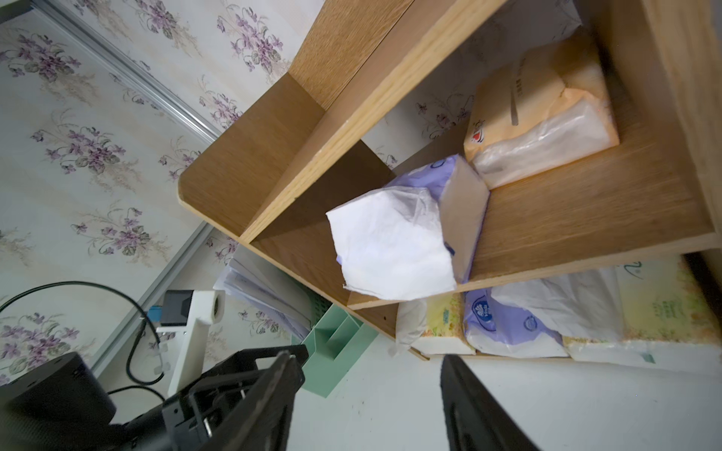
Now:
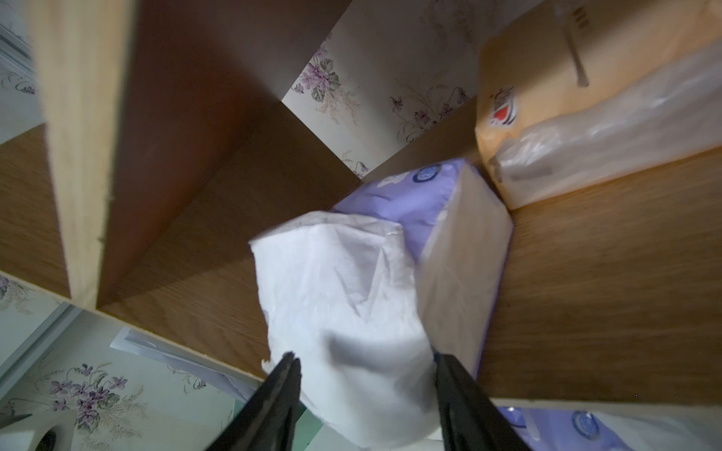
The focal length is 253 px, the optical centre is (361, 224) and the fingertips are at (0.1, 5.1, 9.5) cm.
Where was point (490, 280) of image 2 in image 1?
[476, 219]
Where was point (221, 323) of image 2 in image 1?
[306, 260]
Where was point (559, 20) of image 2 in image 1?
[511, 82]
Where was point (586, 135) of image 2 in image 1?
[513, 151]
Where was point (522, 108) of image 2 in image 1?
[485, 135]
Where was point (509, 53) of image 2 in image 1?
[487, 95]
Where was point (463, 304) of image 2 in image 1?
[462, 227]
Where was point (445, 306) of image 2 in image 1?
[453, 225]
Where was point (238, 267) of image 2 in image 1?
[314, 228]
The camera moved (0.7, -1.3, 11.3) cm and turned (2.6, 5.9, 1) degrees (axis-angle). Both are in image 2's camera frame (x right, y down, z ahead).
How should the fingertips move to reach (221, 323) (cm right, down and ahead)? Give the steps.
In image 1: (306, 260)
Lens distortion: small
With the camera's turn undone = (306, 260) rotated by (-2.6, -5.9, -1) degrees = (278, 274)
Parallax in x = 278 - 221 = 57 px
Pixels from centre = 278 - 361 = -83 px
Depth = (focal length * move right - pixels from centre * move ahead) / parallax = (253 * 0.7 - (-83) * 11.3) / 57 = (177.1 - (-937.9)) / 57 = 1115 / 57 = 19.6 cm
Right of the camera ≈ -10.9 cm
Down from the camera ≈ 7.2 cm
From the fingertips = (right, down, depth) - fingertips = (-10.9, 7.2, 19.6) - (0.1, 5.1, 9.5) = (-11.0, 2.1, 10.1) cm
If I closed now, would that point be between the fingertips? no
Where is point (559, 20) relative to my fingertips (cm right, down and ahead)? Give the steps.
In image 1: (511, 82)
Lens distortion: small
With the camera's turn undone = (511, 82) rotated by (-2.6, -5.9, -1) degrees = (473, 101)
Parallax in x = 473 - 559 = -86 px
Pixels from centre = 473 - 361 = 112 px
Depth = (focal length * move right - pixels from centre * move ahead) / parallax = (253 * 0.7 - 112 * 11.3) / (-86) = (177.1 - 1265.6) / (-86) = -1088.5 / (-86) = 12.7 cm
Right of the camera ≈ 9.9 cm
Down from the camera ≈ -9.6 cm
From the fingertips = (right, down, depth) - fingertips = (9.9, -9.6, 12.7) - (0.1, 5.1, 9.5) = (9.8, -14.7, 3.2) cm
If I closed now, would that point be between the fingertips? no
